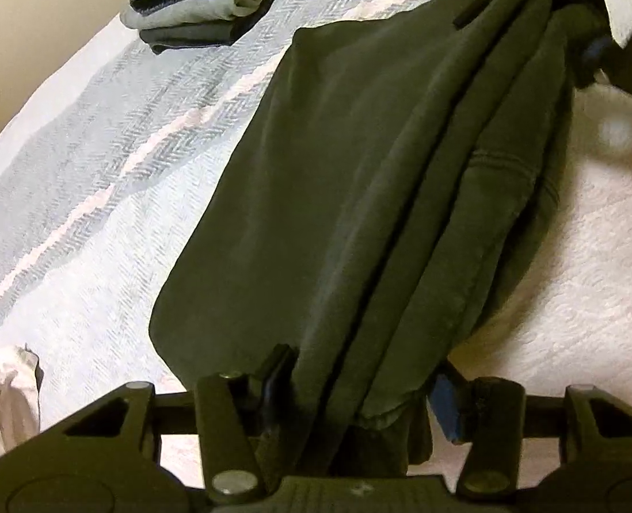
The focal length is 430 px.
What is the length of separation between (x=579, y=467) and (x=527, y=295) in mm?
176

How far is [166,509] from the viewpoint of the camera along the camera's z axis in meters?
0.055

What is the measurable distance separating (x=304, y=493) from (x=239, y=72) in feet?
1.465

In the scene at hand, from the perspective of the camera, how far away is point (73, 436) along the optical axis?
0.229 ft

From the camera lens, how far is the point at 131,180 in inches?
17.83

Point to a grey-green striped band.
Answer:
(84, 167)

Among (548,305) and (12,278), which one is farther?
(12,278)

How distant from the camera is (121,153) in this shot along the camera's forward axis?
1.617 ft

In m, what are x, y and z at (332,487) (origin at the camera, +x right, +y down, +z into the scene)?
(0.002, 0.038, 0.063)

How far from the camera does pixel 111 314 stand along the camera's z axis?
38.5cm

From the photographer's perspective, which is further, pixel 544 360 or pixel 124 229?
pixel 124 229

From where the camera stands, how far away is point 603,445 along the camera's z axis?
5.9 centimetres

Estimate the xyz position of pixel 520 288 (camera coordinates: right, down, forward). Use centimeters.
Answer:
(11.2, 1.8, 21.9)

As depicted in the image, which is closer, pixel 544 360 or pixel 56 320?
pixel 544 360

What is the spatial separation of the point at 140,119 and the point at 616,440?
0.566 meters

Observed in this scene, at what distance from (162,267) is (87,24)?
1.581 m

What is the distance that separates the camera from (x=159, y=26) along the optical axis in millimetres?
525

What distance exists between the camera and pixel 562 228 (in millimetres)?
218
